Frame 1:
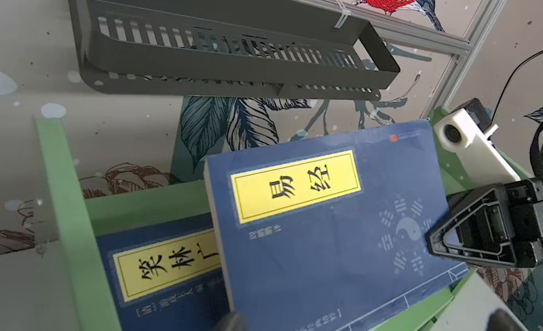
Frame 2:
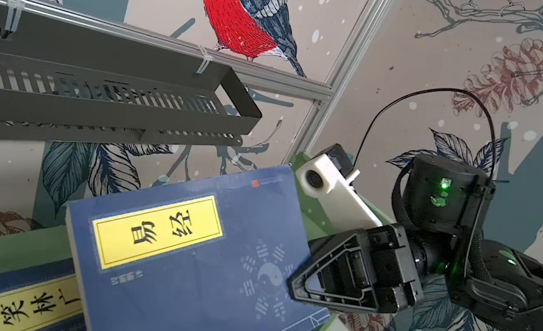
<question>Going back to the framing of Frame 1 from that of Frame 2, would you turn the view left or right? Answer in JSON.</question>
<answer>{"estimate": "left"}</answer>
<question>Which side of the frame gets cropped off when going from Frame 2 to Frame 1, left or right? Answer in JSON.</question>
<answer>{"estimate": "right"}</answer>
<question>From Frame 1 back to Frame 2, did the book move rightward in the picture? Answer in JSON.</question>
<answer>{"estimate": "no"}</answer>
